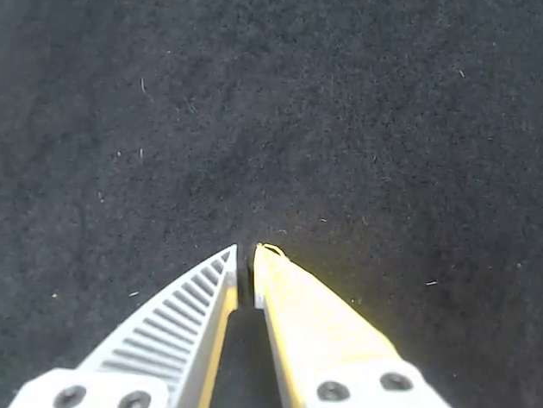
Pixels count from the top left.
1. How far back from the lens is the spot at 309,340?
9.1 cm
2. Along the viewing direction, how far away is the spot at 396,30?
17.2 cm
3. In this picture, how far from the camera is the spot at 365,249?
15.8 cm
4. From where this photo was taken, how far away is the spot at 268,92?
16.0 cm
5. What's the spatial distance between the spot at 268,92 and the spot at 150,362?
11.3 cm
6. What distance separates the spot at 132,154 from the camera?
15.0 cm
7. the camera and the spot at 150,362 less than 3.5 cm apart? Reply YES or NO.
NO
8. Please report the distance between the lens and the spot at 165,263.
14.7 cm
